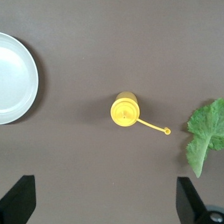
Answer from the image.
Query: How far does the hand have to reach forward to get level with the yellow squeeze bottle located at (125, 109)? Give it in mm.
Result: 219 millimetres
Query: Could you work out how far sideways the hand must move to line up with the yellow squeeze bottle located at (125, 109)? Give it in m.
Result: right: 0.015 metres
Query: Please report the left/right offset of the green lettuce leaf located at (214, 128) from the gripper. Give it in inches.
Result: right: 8.1 inches
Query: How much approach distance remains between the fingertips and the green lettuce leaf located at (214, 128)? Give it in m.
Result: 0.341 metres
